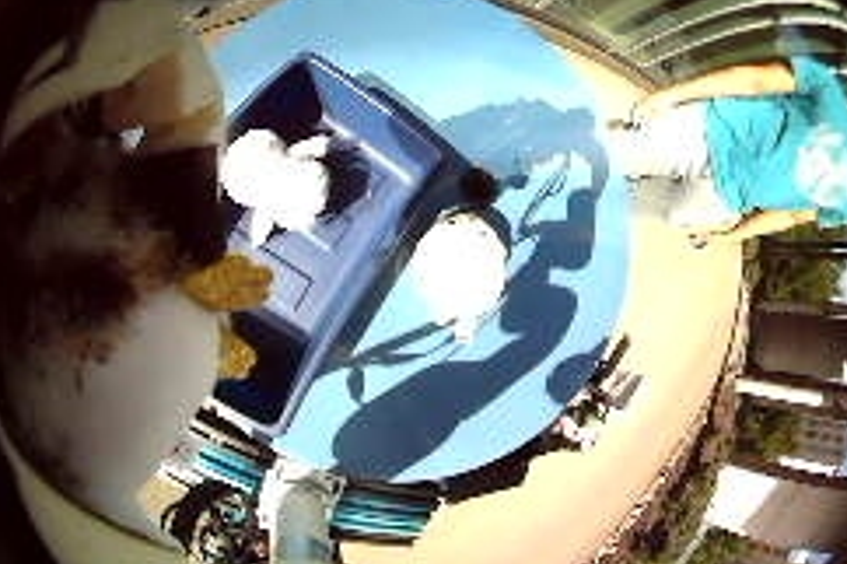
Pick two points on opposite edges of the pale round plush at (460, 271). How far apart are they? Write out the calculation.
Physical span ≈ 12.4 cm
Opposite edges: (422, 239), (494, 299)
Apparent span = √((494 - 422)² + (299 - 239)²) = 94 px
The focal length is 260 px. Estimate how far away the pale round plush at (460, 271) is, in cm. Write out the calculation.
Distance = focal length × physical span / apparent span = 260 × 12.4 / 94 = 34.3 cm
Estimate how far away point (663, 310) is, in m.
2.494
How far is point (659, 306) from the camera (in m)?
2.446
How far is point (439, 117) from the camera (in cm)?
40.8
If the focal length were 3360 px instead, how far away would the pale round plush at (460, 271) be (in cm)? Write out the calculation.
Distance = focal length × physical span / apparent span = 3360 × 12.4 / 94 = 443.2 cm
